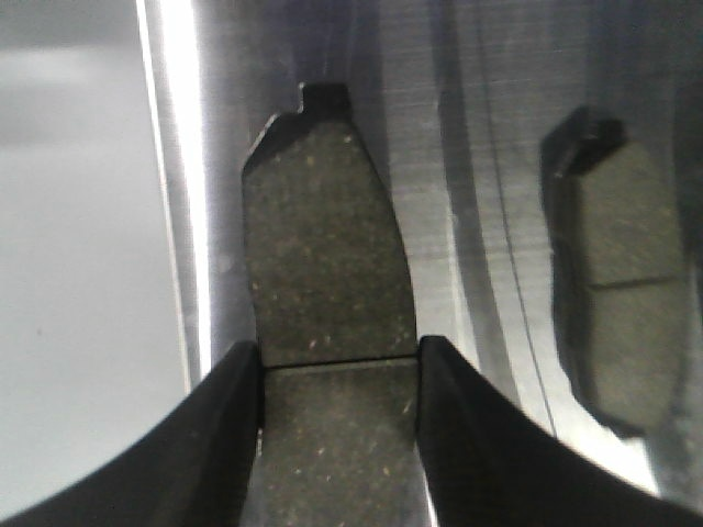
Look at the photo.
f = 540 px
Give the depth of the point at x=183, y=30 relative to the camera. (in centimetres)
19.3 cm
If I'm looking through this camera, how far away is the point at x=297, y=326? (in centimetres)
11.1 cm
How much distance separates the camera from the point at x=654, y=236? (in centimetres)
19.6 cm
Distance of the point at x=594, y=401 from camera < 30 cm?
yes
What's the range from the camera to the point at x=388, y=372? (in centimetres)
11.3 cm
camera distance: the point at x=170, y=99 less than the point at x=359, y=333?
no
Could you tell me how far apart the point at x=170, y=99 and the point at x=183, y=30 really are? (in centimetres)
2.4 cm
